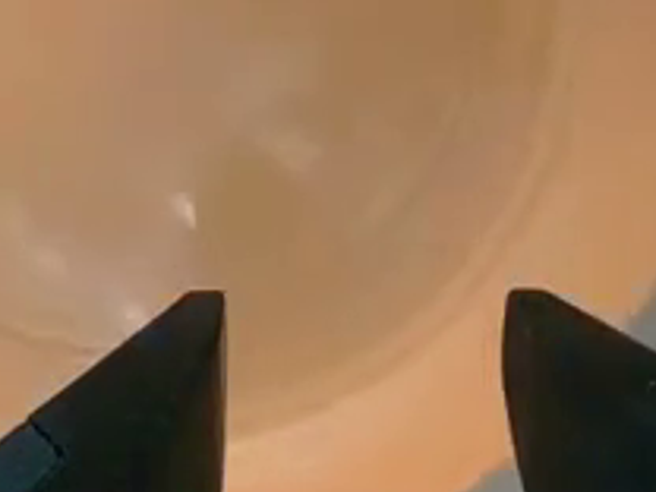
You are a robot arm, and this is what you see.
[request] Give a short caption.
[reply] Two dark gripper fingers reach over a blurry, glossy tan shape with a curved edge.
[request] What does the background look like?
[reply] It is a blurry orange-tan surface, with small patches of grey toward the lower right.
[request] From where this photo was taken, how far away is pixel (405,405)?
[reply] 8.2 inches
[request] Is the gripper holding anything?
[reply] No, nothing appears to be held between its two fingers.
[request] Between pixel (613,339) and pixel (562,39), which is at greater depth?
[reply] Pixel (562,39)
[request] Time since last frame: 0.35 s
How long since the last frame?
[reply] It has been 0.35 s since the last frame.
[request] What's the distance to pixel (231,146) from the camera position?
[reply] 8.3 inches
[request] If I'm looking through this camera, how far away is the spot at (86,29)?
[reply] 8.2 inches
